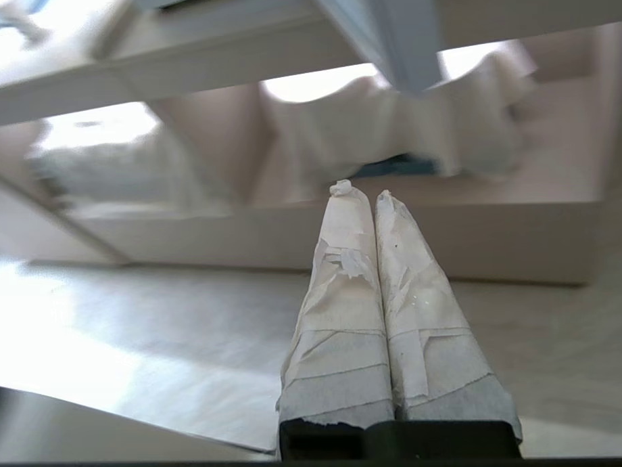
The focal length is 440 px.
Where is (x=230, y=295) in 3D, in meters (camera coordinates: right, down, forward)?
(-0.288, 0.222, 1.599)

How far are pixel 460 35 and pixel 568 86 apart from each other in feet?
1.793

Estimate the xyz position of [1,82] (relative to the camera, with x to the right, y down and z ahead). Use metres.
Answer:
(-0.665, -0.325, 0.979)

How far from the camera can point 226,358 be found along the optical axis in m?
1.478

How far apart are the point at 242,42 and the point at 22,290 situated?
1999mm

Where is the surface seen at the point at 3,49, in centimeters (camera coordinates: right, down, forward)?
(-74.7, -44.9, 111.1)

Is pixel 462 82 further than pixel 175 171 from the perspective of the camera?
No

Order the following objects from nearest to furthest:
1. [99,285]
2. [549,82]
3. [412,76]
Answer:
[412,76] < [549,82] < [99,285]

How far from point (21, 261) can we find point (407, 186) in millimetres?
2095

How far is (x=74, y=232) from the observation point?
5.509 feet

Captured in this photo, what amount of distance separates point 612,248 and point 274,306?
40.16 inches

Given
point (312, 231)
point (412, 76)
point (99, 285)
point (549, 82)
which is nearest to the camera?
point (412, 76)

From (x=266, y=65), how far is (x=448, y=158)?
0.398 meters

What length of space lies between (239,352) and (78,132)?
0.861 metres

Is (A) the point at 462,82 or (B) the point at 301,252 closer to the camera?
(A) the point at 462,82

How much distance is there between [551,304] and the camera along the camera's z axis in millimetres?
1126

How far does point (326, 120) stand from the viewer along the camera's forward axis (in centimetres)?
94.9

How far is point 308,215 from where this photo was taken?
1.148 meters

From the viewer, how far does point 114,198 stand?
1456 millimetres

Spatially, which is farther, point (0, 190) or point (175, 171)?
point (0, 190)

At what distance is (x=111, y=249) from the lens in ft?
5.871

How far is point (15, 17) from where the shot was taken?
100.0 centimetres

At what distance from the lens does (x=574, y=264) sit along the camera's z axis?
1.014m
